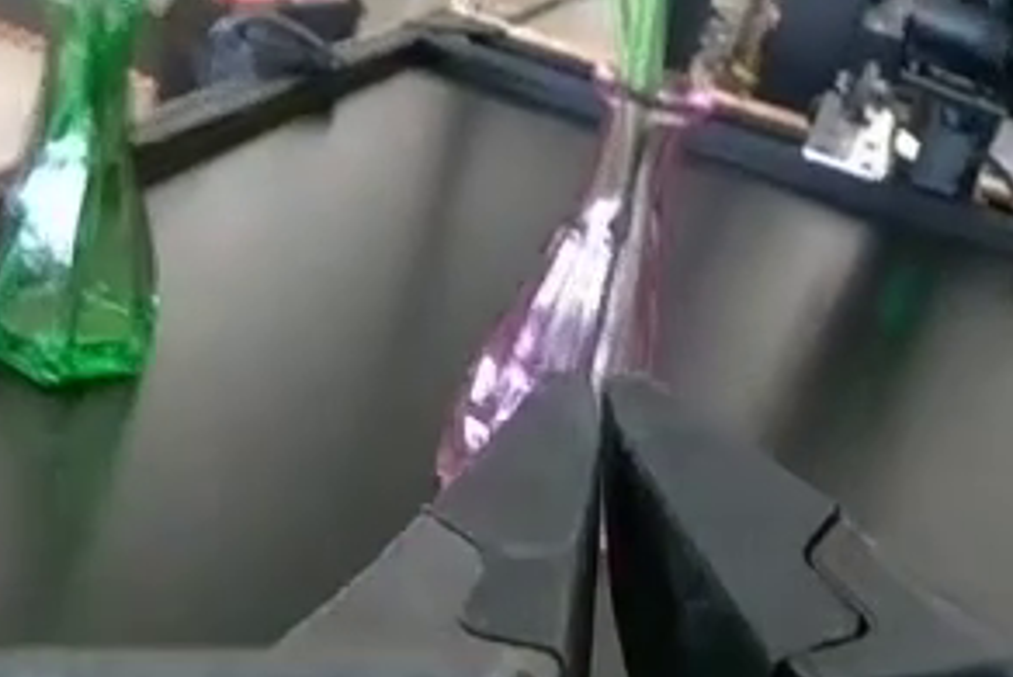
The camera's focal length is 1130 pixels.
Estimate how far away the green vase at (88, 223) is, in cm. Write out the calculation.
Actual size ~ 12.7 cm
Edges: (47, 387), (141, 13)
Size in pixels = sqrt((141 - 47)**2 + (387 - 13)**2) = 386 px
Depth = focal length * actual size / size in pixels = 1130 * 12.7 / 386 = 37.2 cm
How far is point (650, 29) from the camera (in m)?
0.296
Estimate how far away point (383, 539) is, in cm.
33.9
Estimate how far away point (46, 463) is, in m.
0.335
